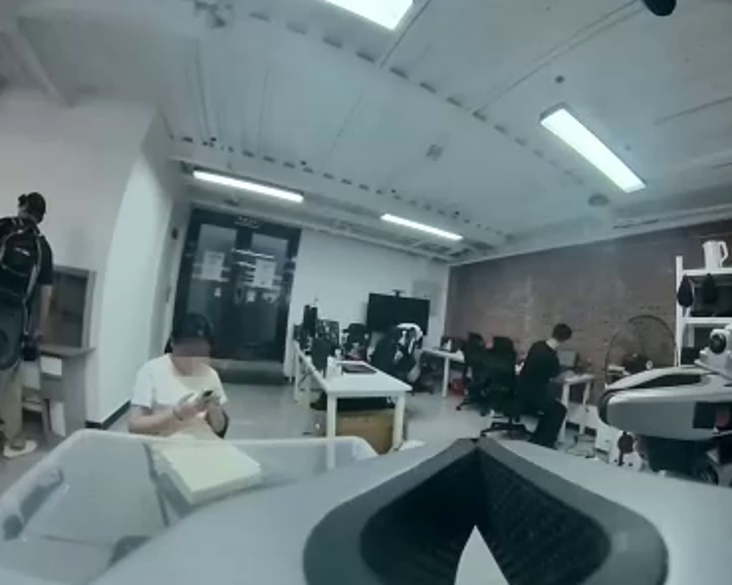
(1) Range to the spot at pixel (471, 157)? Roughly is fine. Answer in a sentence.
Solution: The spot at pixel (471, 157) sits about 2.6 metres away.
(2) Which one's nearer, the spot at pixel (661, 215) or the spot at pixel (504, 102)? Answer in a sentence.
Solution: The spot at pixel (504, 102) is nearer.
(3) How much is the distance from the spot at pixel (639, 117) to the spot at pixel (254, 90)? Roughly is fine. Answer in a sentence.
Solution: It comes to 3.0 metres.
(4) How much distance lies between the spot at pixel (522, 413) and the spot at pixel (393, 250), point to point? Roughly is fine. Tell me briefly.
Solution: About 3.6 metres apart.
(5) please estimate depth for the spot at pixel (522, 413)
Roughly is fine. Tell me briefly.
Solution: Looks like 2.8 metres.
